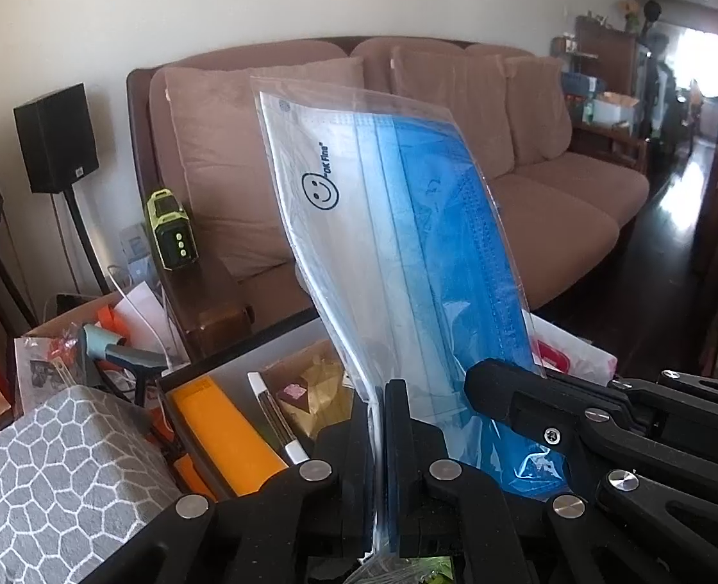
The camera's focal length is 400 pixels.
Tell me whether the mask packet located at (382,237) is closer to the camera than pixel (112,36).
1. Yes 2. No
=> 1
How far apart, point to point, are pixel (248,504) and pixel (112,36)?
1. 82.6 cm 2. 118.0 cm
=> 2
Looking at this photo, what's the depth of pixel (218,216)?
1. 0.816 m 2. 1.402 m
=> 1
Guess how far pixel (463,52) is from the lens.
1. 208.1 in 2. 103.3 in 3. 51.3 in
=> 3
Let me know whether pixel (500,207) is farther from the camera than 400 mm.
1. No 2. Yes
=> 2
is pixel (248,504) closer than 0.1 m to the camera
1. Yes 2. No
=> 1
